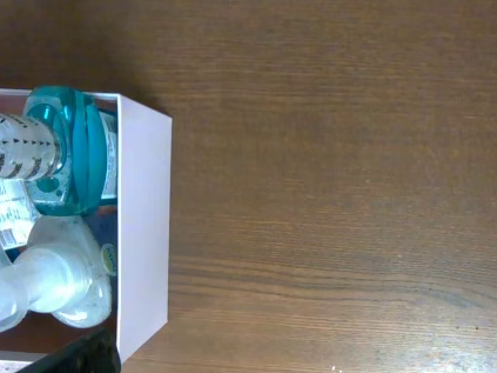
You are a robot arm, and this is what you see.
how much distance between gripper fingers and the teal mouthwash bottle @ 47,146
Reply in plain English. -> From the end effector fingertips to the teal mouthwash bottle @ 47,146 it is 18.3 centimeters.
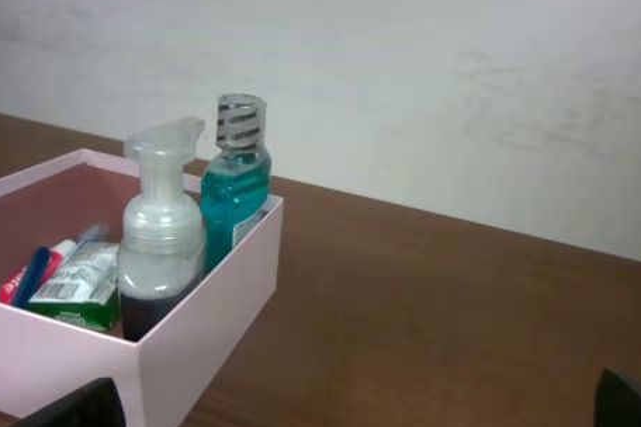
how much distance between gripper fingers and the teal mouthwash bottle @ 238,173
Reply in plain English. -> From the end effector fingertips to the teal mouthwash bottle @ 238,173 it is 23.0 centimeters.
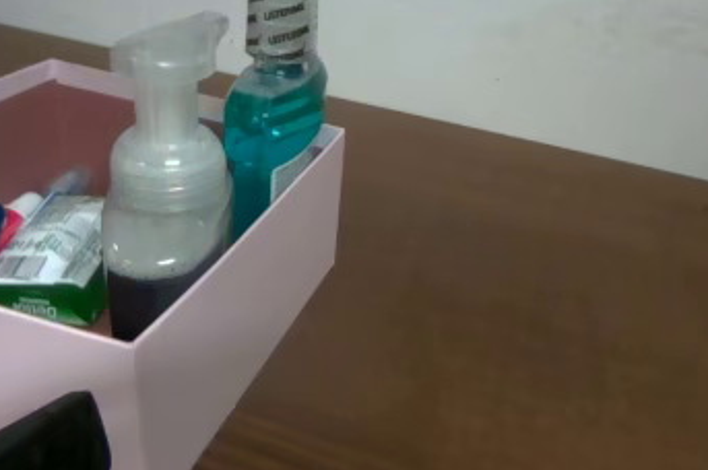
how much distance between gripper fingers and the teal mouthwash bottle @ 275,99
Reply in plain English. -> From the end effector fingertips to the teal mouthwash bottle @ 275,99 it is 22.7 centimeters.
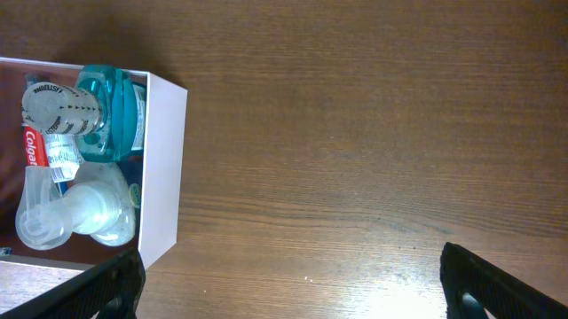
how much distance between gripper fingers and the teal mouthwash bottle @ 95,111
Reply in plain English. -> From the end effector fingertips to the teal mouthwash bottle @ 95,111 it is 18.7 centimeters.
